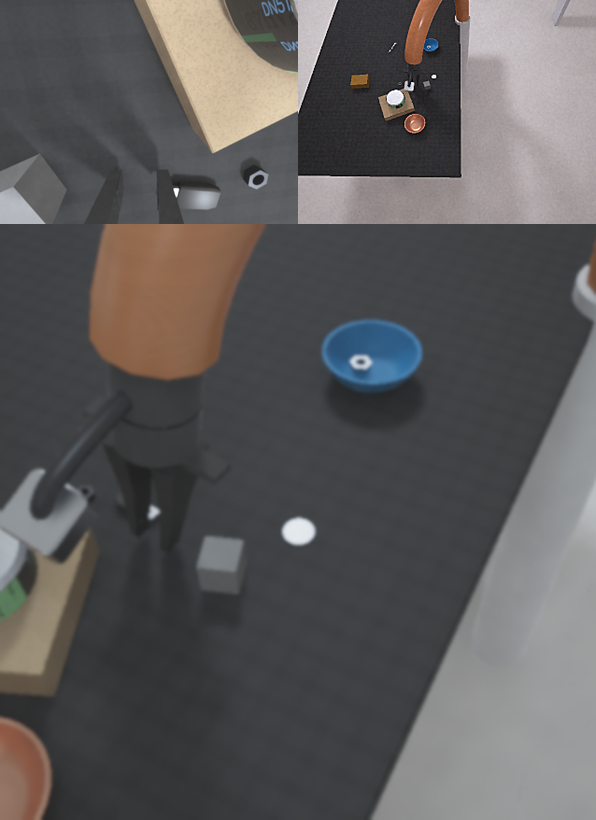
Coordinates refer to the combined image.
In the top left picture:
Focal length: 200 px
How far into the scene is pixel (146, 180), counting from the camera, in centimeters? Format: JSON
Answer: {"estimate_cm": 12.5}
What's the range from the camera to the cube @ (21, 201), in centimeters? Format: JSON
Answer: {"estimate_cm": 8.8}
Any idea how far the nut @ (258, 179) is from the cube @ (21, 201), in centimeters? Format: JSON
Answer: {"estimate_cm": 13.7}
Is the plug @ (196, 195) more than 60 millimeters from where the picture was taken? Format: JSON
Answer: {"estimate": true}
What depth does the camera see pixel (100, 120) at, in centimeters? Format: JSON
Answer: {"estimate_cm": 10.9}
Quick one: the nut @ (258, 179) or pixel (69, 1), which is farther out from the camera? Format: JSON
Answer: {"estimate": "nut @ (258, 179)"}
